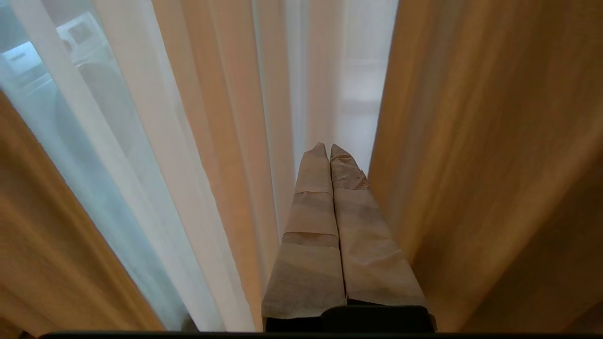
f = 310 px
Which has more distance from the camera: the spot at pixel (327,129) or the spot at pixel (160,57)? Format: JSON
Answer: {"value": "spot at pixel (327,129)"}
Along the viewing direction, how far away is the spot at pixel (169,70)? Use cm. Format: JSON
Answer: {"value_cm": 51.6}
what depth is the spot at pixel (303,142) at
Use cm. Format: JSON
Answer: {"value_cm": 64.2}
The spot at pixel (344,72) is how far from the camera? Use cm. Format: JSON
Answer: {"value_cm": 55.6}
